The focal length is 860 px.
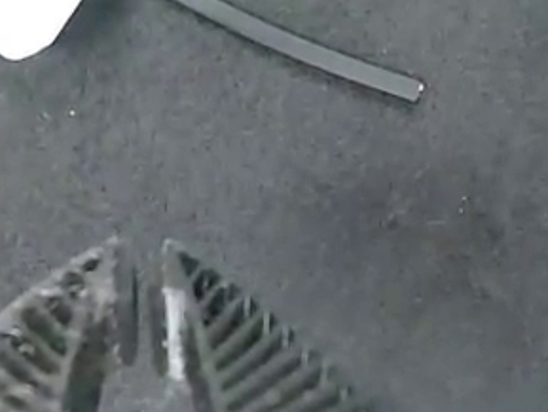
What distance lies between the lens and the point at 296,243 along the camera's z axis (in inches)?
7.83

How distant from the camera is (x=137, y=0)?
0.184 metres

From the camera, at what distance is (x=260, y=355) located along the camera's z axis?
4.21 inches

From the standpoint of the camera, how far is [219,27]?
0.189 m

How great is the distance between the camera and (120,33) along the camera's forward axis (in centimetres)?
18.4

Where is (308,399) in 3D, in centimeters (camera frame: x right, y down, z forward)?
(0.4, 2.2, 10.0)

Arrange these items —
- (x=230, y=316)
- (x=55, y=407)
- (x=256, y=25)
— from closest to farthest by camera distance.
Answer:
1. (x=55, y=407)
2. (x=230, y=316)
3. (x=256, y=25)

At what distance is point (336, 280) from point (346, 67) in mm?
49

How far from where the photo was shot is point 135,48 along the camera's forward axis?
0.609ft

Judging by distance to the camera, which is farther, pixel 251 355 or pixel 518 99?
pixel 518 99

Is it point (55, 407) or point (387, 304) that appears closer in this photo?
point (55, 407)

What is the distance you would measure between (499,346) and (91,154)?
4.21 inches

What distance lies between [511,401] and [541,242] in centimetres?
3.9

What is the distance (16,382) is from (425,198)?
127 millimetres

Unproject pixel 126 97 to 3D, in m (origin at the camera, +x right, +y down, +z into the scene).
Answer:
(-0.032, -0.024, 0.186)

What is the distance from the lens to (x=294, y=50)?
193 millimetres

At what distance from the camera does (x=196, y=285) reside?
12.2 centimetres

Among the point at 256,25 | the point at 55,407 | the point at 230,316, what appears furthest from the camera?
the point at 256,25

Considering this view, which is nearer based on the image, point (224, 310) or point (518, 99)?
point (224, 310)

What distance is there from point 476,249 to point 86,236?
9.2 cm

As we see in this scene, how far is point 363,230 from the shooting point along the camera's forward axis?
20.2 centimetres

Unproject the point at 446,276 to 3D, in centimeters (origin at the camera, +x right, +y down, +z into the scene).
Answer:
(4.0, 1.6, 20.8)

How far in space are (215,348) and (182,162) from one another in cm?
8.8
